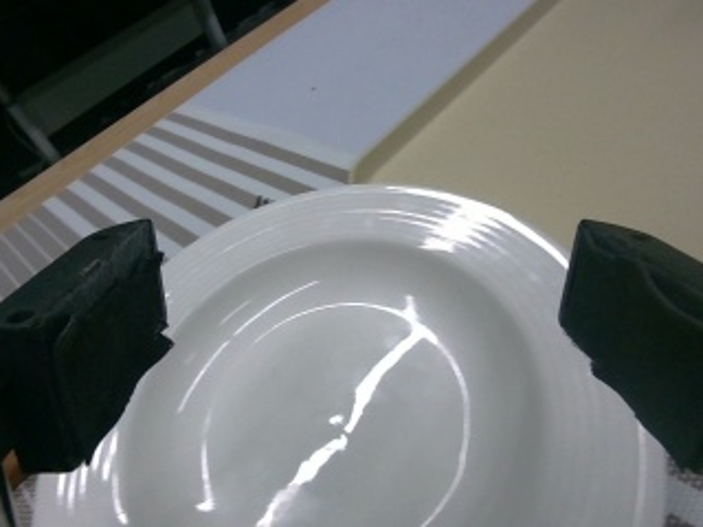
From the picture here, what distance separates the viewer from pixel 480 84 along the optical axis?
0.330 metres

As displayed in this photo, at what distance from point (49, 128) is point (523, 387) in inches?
69.64

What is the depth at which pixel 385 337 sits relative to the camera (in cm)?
20.7

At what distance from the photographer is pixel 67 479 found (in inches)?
6.37

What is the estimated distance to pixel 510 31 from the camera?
0.355 metres

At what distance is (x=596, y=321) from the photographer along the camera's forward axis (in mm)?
89

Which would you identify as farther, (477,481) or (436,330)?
(436,330)

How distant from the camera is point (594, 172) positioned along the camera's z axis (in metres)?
0.251

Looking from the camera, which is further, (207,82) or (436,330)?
(207,82)

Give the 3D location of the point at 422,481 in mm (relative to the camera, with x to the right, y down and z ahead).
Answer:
(25, 76, 167)

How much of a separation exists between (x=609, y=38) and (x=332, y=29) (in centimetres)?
24.4

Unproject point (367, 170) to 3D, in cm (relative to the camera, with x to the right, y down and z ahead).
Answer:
(1.0, -5.6, 28.7)

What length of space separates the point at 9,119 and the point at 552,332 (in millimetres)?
1732

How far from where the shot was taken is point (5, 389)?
6.3 centimetres

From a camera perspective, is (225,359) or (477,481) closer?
(477,481)

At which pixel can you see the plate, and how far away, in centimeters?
(350, 374), 20.0 centimeters

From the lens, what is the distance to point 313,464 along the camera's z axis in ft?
0.583

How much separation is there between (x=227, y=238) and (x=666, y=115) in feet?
0.809
